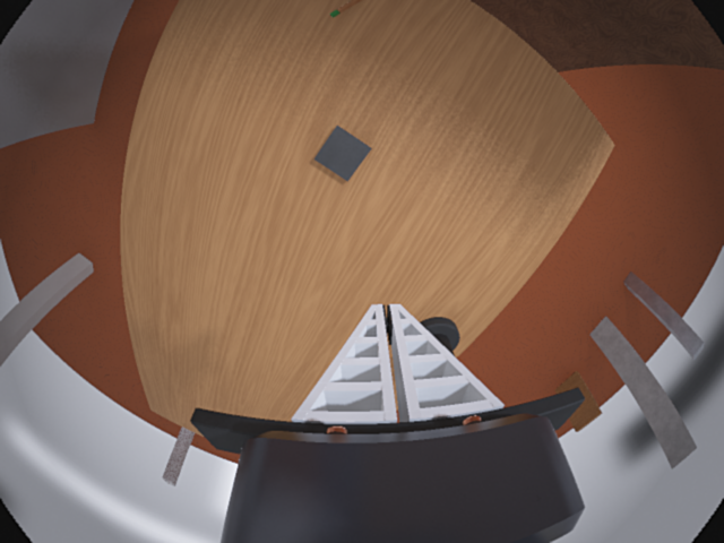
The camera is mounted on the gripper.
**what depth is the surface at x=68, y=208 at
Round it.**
I'd estimate 104 centimetres.

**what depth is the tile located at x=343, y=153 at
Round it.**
I'd estimate 29 centimetres.

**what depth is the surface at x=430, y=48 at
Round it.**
I'd estimate 23 centimetres.

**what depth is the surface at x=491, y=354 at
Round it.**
I'd estimate 161 centimetres.

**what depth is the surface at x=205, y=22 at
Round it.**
I'd estimate 19 centimetres.

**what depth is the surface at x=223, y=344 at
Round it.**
I'd estimate 47 centimetres.

